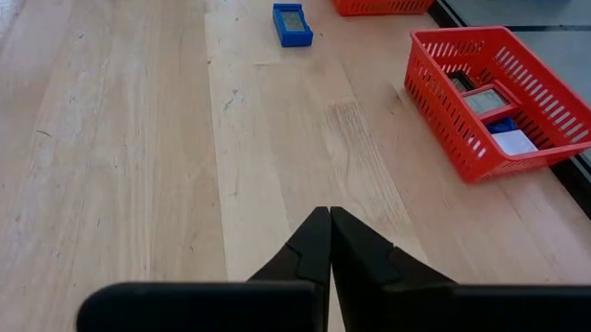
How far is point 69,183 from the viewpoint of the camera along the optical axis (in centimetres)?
22.8

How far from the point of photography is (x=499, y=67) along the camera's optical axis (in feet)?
1.04

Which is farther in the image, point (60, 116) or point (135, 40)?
point (135, 40)

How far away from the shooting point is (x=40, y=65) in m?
0.29

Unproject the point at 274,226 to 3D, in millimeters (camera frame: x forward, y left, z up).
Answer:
(228, 15, -44)

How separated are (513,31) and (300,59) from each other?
2.37 metres

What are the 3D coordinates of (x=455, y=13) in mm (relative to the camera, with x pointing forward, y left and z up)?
(393, -205, 195)

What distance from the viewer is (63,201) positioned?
0.723 feet

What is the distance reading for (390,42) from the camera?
37.8 cm

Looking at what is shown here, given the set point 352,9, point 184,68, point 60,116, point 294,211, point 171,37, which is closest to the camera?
point 294,211

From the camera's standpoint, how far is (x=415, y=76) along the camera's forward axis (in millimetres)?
299

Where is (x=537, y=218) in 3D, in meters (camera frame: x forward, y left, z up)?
(0.255, -0.202, -0.044)

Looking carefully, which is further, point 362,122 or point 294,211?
point 362,122

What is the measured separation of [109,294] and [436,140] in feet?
1.00

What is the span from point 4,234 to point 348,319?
9.36 inches

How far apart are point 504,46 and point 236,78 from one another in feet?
0.89

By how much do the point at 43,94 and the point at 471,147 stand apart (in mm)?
365

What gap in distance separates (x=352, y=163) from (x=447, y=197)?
3.31 inches

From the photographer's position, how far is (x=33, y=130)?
9.87 inches

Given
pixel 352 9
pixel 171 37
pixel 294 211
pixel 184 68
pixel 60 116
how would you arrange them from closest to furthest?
1. pixel 294 211
2. pixel 60 116
3. pixel 184 68
4. pixel 171 37
5. pixel 352 9

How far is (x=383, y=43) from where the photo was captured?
375 millimetres

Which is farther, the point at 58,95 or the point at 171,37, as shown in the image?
the point at 171,37

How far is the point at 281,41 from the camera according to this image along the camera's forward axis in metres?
0.34
